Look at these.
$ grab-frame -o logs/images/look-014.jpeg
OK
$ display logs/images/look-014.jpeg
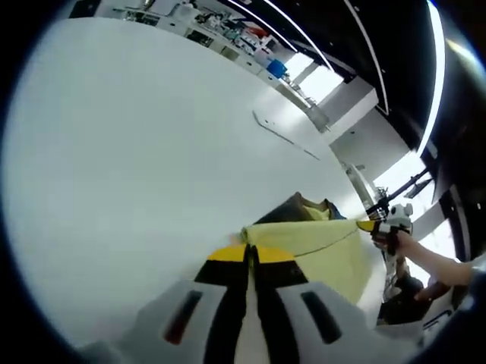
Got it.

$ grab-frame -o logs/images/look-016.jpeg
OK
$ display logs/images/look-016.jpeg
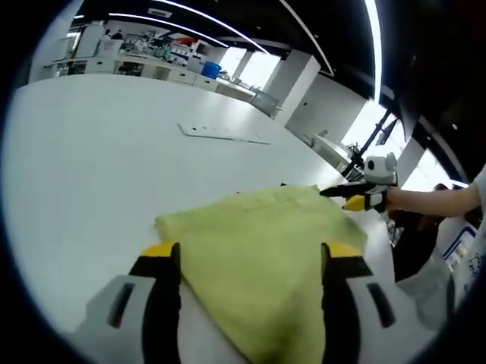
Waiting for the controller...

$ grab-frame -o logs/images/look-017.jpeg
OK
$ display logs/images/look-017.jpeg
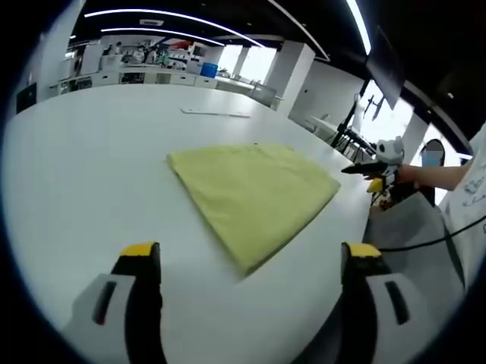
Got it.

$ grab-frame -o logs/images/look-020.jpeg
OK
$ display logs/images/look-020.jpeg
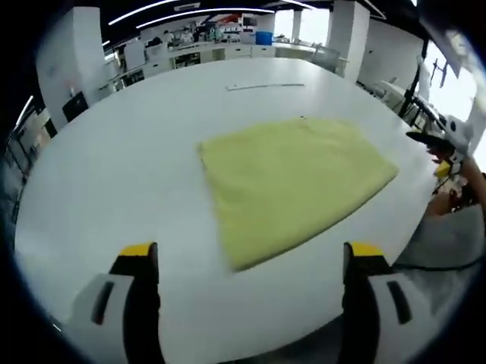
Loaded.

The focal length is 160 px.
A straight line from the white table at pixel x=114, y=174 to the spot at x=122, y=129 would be 19.6 centimetres long.
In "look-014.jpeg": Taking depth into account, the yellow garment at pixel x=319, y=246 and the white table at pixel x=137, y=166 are 23.3 centimetres apart.
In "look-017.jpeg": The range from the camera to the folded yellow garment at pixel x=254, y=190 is 25.6 centimetres.
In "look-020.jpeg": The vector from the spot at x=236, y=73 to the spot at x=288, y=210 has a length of 62.8 centimetres.
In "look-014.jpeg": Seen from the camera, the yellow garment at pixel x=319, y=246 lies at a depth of 19.2 centimetres.
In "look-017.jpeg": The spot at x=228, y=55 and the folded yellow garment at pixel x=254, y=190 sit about 806.8 centimetres from each other.
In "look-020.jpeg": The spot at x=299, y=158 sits 25.5 centimetres from the camera.
